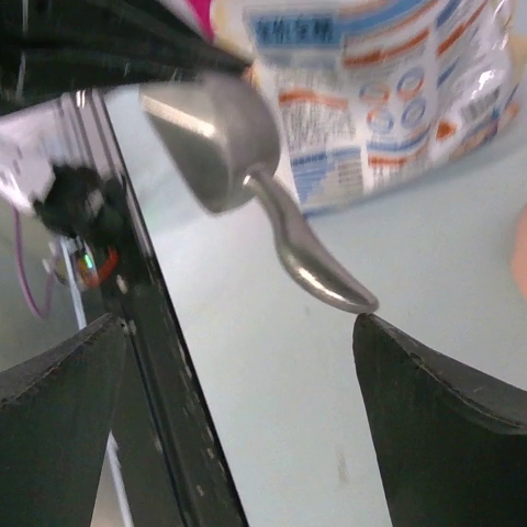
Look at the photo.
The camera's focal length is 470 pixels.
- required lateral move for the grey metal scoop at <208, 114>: Left.
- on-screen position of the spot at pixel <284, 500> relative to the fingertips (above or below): Below.
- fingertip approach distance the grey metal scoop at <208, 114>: 12.6 cm.
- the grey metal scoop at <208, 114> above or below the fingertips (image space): Above.
